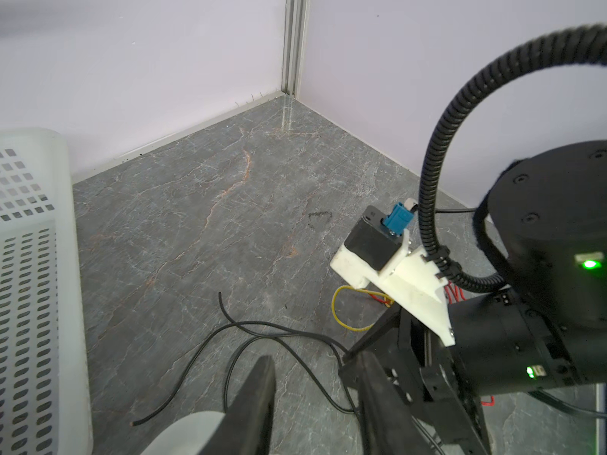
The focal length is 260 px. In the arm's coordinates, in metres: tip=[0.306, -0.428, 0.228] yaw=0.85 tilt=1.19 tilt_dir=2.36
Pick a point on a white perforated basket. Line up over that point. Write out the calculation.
White perforated basket: at (11, 291)
Going straight down, the gripper lands at: (278, 430)
Gap right in the image ~ -0.295 m
Gap up in the image ~ 0.111 m
Image right, in the arm's axes = (cos(yaw), sin(yaw)) = (cos(0.85), sin(0.85)) = (0.660, 0.751)
Image up, in the arm's axes = (-sin(yaw), cos(yaw)) = (-0.751, 0.660)
Move = gap right * image right + gap up * image up = -0.295 * (0.660, 0.751) + 0.111 * (-0.751, 0.660) = (-0.278, -0.148) m
Goal = tip + move = (0.306, -0.428) + (-0.278, -0.148) = (0.028, -0.576) m
Distance to move = sqrt((-0.278)**2 + (-0.148)**2) = 0.315 m
Already lined up (within 0.02 m)? 0.315 >= 0.02, so no
